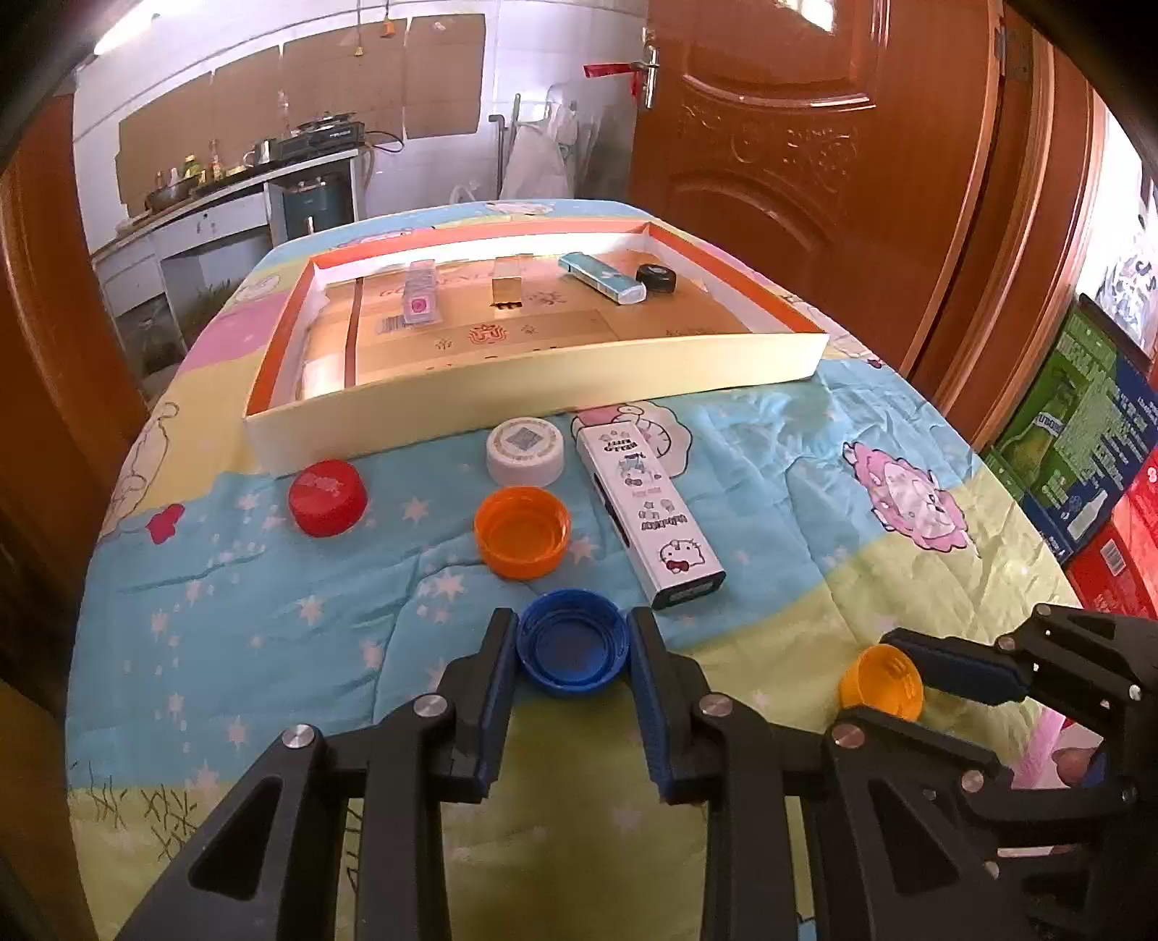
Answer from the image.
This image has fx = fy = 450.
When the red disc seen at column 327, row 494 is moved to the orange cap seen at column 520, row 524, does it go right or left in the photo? right
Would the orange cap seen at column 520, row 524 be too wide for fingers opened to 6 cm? no
